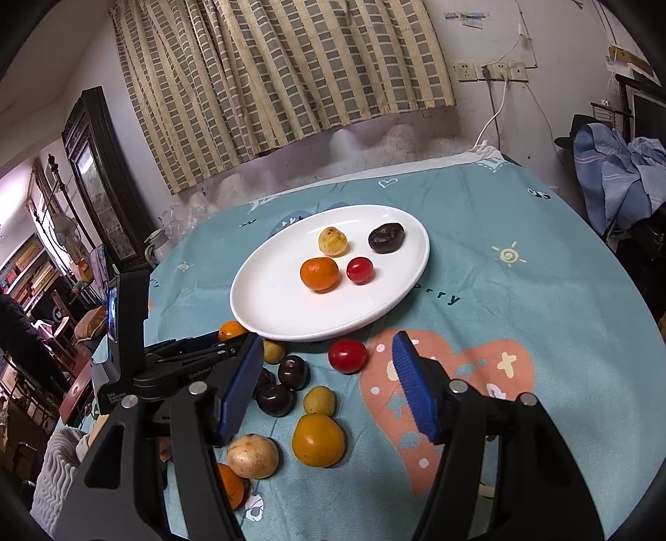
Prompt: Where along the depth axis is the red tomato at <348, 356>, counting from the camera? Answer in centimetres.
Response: 20.6

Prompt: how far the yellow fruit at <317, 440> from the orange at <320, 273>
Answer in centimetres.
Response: 18.1

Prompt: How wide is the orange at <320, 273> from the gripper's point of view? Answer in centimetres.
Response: 4.5

